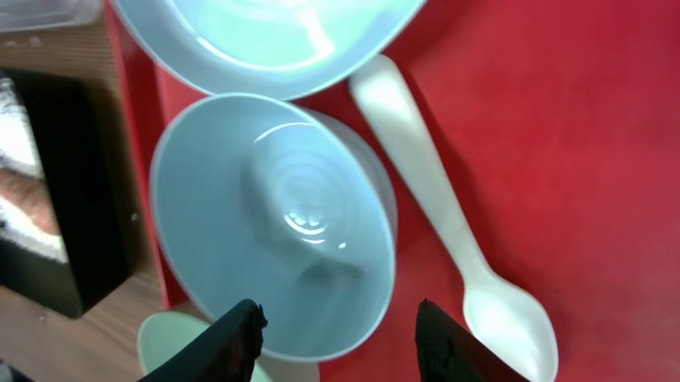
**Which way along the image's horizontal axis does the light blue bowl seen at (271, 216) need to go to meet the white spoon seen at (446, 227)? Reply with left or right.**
Right

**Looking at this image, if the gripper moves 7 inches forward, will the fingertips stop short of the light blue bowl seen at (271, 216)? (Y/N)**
N

